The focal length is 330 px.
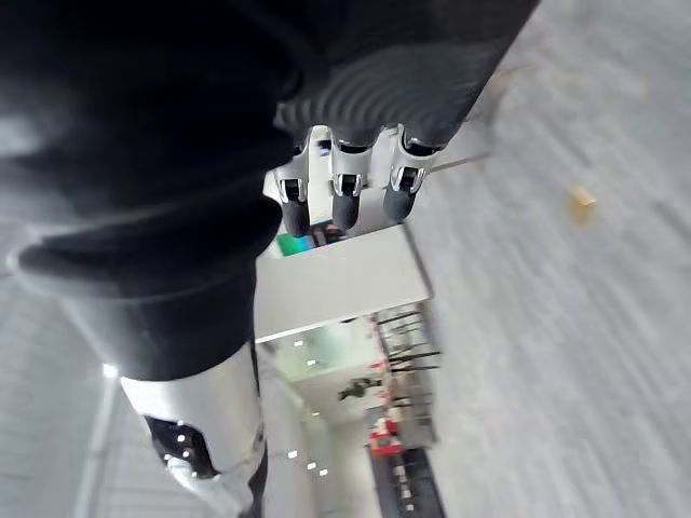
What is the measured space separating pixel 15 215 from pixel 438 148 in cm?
12.9

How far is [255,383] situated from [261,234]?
0.039 meters

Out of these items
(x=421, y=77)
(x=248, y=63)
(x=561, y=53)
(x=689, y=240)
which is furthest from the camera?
(x=561, y=53)

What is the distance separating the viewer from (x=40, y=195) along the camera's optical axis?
0.039 metres

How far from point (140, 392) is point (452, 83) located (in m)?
0.092

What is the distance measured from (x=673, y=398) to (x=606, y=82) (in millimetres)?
924

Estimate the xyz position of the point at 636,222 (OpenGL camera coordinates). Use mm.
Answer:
(850, 137, -915)

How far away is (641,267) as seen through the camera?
93.6 cm

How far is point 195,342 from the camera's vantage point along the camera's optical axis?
0.062m

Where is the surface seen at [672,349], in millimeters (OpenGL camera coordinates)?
(942, -218, -897)

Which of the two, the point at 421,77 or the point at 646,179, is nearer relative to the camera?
the point at 421,77

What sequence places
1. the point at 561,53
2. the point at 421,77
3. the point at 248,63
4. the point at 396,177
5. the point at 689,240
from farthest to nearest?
the point at 561,53 → the point at 689,240 → the point at 396,177 → the point at 421,77 → the point at 248,63

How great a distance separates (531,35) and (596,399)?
1.410 m

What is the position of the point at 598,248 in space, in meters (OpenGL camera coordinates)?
(0.879, 0.076, -1.088)

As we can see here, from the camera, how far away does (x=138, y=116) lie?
3.8 cm

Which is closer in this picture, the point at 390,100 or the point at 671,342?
the point at 390,100

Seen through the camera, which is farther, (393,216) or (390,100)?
(393,216)

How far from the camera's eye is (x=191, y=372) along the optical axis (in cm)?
6.6

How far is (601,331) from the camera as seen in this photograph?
1185 millimetres

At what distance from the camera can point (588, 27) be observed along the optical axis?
35.13 inches

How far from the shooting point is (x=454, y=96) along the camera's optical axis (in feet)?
0.257

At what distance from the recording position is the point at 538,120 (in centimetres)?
123.1

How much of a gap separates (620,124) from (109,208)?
1.228 metres
